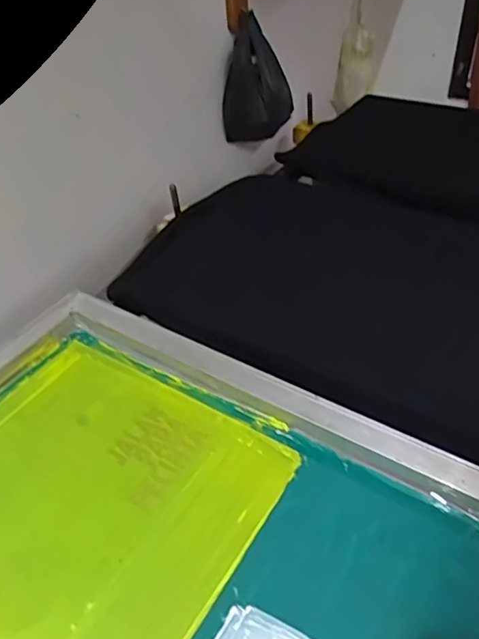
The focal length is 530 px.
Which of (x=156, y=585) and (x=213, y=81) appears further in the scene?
(x=213, y=81)

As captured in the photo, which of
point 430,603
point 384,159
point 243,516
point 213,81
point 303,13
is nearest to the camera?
point 430,603

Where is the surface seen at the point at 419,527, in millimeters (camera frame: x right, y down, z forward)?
(172, 197, 511)

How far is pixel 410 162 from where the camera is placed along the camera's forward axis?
120.4cm

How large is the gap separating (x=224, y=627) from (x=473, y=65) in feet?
4.620

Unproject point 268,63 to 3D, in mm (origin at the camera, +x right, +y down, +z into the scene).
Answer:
(59, -520, 1055)

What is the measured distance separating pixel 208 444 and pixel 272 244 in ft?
2.039

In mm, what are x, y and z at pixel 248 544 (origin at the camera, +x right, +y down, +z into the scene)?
(9, 210, 515)

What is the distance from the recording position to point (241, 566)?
19.63 inches

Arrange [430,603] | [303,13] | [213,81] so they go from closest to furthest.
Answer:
[430,603], [213,81], [303,13]

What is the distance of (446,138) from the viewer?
1127mm

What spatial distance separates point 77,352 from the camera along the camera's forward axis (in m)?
0.714

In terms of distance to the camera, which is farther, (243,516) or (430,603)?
(243,516)

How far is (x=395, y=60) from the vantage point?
143.3 cm

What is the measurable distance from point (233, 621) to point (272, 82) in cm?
94.8

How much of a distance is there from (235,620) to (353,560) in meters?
0.118

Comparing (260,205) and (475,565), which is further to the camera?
(260,205)

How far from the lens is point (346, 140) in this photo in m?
1.200

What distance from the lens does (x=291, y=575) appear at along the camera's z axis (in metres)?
0.491

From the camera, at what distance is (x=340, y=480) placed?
1.801ft

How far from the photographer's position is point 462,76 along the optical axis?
1352 mm

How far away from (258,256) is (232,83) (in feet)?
1.168

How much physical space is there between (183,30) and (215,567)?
3.081 feet
